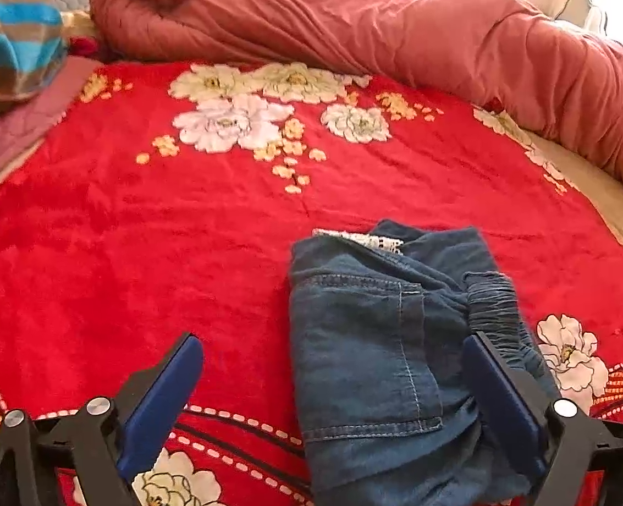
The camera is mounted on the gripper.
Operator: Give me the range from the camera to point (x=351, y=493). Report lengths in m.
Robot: 0.13 meters
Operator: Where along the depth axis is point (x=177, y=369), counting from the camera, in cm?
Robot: 9 centimeters
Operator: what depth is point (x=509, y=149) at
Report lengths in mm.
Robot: 491 millimeters
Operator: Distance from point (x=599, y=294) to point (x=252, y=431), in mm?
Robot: 380 millimeters
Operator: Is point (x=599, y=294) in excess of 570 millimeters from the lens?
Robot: no
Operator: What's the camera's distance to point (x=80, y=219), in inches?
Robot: 11 inches
